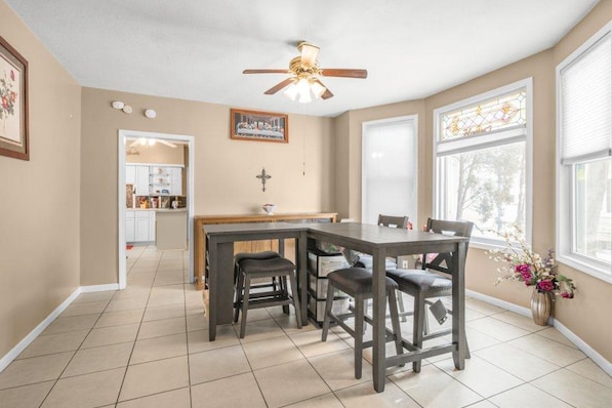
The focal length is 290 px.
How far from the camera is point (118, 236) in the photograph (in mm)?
3830

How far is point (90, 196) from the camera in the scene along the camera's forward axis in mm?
3682

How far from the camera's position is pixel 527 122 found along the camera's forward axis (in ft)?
9.92

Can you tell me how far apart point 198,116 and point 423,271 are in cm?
363

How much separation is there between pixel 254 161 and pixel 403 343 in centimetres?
342

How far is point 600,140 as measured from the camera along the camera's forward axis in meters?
2.25

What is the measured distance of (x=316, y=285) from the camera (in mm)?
2730

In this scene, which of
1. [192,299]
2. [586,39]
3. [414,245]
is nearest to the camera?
[414,245]

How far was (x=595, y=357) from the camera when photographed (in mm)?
2207

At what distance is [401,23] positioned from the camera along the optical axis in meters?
2.38

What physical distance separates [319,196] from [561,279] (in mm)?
3285

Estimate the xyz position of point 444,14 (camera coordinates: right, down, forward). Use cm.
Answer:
(106, -146, 228)

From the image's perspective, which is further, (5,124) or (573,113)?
(573,113)

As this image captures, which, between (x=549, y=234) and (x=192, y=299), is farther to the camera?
(x=192, y=299)

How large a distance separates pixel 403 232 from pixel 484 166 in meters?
1.94

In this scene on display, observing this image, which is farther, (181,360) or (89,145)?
(89,145)

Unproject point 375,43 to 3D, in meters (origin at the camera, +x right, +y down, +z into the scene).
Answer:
(0.63, -1.47, 2.70)

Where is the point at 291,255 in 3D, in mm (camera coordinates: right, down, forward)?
(-227, 790, 4516)

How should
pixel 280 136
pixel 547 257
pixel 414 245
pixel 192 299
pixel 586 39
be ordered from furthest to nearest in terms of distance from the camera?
pixel 280 136
pixel 192 299
pixel 547 257
pixel 586 39
pixel 414 245

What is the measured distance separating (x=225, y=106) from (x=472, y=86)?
3.34 m

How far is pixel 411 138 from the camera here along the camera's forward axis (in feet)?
14.2

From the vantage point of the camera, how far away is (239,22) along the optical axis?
233 cm

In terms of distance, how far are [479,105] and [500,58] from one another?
613 millimetres
